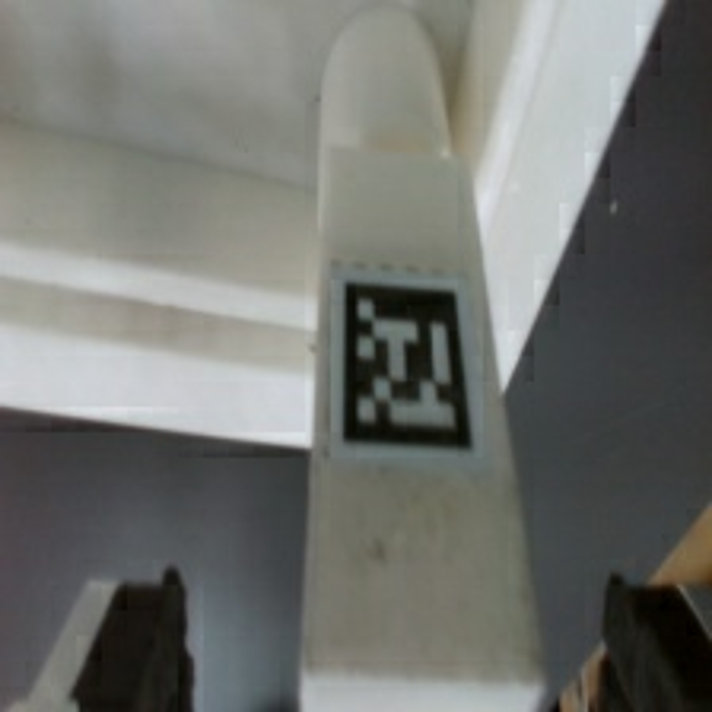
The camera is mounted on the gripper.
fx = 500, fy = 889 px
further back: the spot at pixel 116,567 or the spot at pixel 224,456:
the spot at pixel 116,567
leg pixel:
405,351
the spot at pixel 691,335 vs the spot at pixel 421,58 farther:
the spot at pixel 691,335
